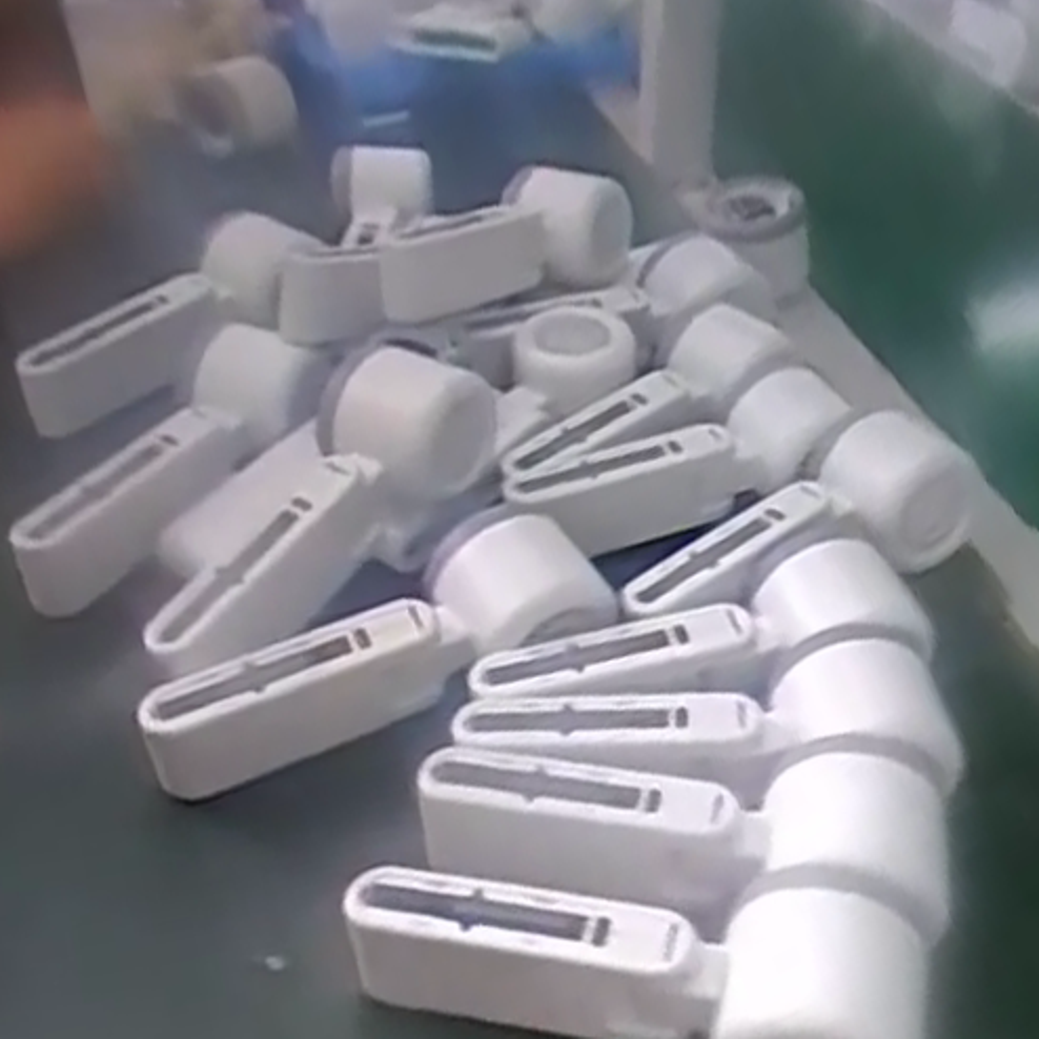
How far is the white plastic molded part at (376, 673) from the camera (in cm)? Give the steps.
Edges: (147, 753), (582, 551)
True size ≈ 17.0 cm
Apparent size = sqrt((582 - 147)^2 + (753 - 551)^2) = 480 px
Focal length ≈ 1390 px
Depth = focal length * true size / apparent size = 1390 * 17.0 / 480 = 49.2 cm
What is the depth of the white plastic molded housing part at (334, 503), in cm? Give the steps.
Edges: (420, 353), (180, 675)
True size ≈ 15.5 cm
Apparent size = sqrt((420 - 180)^2 + (675 - 353)^2) = 402 px
Depth = focal length * true size / apparent size = 1390 * 15.5 / 402 = 53.6 cm
